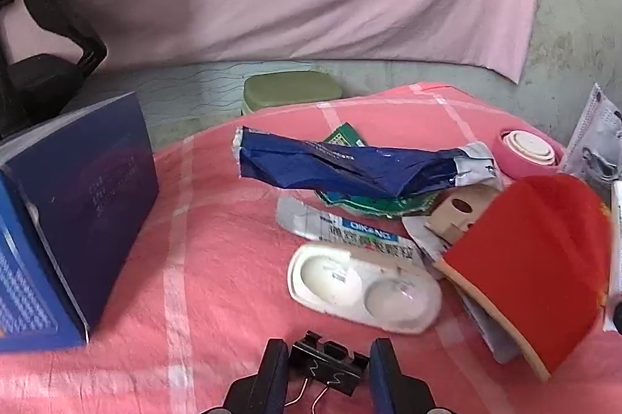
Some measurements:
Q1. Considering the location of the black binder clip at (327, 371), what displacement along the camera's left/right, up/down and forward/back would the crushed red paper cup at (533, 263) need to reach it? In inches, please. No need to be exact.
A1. 3 to the left, 1 down and 0 back

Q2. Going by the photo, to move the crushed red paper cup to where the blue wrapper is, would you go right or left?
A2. left

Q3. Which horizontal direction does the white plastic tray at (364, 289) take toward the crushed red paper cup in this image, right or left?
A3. right

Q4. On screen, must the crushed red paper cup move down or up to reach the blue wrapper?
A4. up

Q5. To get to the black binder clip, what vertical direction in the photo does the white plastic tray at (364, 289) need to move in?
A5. down

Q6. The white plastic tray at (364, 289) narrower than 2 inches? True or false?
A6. true

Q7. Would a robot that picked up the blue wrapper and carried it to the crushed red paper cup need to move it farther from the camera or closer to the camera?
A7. closer

